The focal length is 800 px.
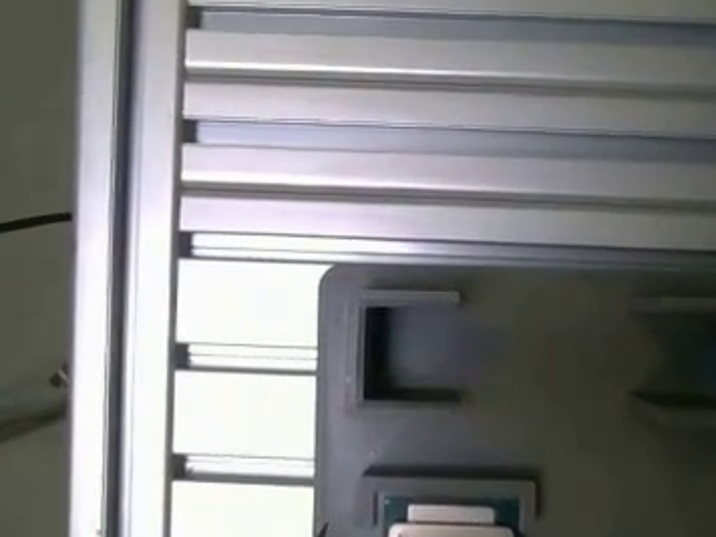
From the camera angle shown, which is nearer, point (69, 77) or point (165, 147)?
point (165, 147)

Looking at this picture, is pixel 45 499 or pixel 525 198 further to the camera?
pixel 45 499

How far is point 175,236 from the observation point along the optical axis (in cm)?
28.8

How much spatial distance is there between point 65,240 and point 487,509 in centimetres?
101.3

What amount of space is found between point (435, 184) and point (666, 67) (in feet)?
0.29

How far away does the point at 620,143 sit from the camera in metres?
0.28

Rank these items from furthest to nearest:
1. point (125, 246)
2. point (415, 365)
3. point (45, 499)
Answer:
point (45, 499) → point (125, 246) → point (415, 365)

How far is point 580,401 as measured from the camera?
265mm

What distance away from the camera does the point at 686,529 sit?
0.854 ft

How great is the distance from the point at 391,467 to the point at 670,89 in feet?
0.54

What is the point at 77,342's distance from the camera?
289 millimetres

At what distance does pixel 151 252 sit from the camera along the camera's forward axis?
288 millimetres

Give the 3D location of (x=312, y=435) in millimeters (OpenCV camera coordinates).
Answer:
(-16, 59, 280)

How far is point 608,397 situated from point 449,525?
2.75 inches

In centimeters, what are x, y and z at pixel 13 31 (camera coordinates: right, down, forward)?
(-48.0, -33.0, 117.2)

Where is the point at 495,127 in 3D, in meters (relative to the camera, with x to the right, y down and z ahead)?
(0.048, -0.049, 0.279)

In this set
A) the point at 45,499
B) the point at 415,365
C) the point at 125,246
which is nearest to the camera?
the point at 415,365

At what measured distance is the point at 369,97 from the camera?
28.4cm

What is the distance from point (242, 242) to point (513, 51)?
116 mm

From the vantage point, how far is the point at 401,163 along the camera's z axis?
28.1 centimetres

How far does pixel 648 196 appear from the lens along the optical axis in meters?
0.27

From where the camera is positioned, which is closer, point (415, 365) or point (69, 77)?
point (415, 365)

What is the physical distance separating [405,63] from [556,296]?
9.7 cm
